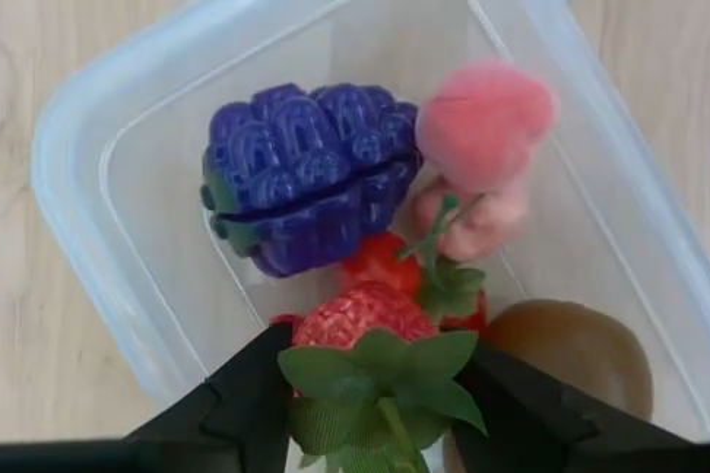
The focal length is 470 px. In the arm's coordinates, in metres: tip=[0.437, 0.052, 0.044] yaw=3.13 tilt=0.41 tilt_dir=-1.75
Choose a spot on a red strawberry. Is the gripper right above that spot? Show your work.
Red strawberry: at (371, 307)
Spot straight below the gripper: (374, 349)
Error right in the image: about -0.003 m
Error up in the image: about 0.011 m
Image right, in the arm's axes = (cos(yaw), sin(yaw)) = (cos(3.13), sin(3.13)) = (-1.000, 0.012)
Image up, in the arm's axes = (-sin(yaw), cos(yaw)) = (-0.012, -1.000)
Move = error right * image right + error up * image up = -0.003 * (-1.000, 0.012) + 0.011 * (-0.012, -1.000) = (0.003, -0.011) m
Target = tip + move = (0.437, 0.052) + (0.003, -0.011) = (0.440, 0.041) m
Length of the move = sqrt(0.003^2 + (-0.011)^2) = 0.011 m
Lined up (within 0.02 m)? 0.011 < 0.02, so yes
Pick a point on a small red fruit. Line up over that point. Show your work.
Small red fruit: at (374, 264)
Spot straight below the gripper: (374, 349)
Error right in the image: about 0.003 m
Error up in the image: about 0.021 m
Image right, in the arm's axes = (cos(yaw), sin(yaw)) = (cos(3.13), sin(3.13)) = (-1.000, 0.012)
Image up, in the arm's axes = (-sin(yaw), cos(yaw)) = (-0.012, -1.000)
Move = error right * image right + error up * image up = 0.003 * (-1.000, 0.012) + 0.021 * (-0.012, -1.000) = (-0.003, -0.021) m
Target = tip + move = (0.437, 0.052) + (-0.003, -0.021) = (0.434, 0.031) m
Length of the move = sqrt((-0.003)^2 + (-0.021)^2) = 0.021 m
Lined up to begin with (within 0.02 m)? 0.021 >= 0.02, so no
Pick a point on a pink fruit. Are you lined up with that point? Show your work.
Pink fruit: at (488, 114)
Spot straight below the gripper: (374, 349)
Error right in the image: about 0.026 m
Error up in the image: about 0.054 m
Image right, in the arm's axes = (cos(yaw), sin(yaw)) = (cos(3.13), sin(3.13)) = (-1.000, 0.012)
Image up, in the arm's axes = (-sin(yaw), cos(yaw)) = (-0.012, -1.000)
Move = error right * image right + error up * image up = 0.026 * (-1.000, 0.012) + 0.054 * (-0.012, -1.000) = (-0.027, -0.054) m
Target = tip + move = (0.437, 0.052) + (-0.027, -0.054) = (0.410, -0.002) m
Length of the move = sqrt((-0.027)^2 + (-0.054)^2) = 0.060 m
Lined up (within 0.02 m)? 0.060 >= 0.02, so no
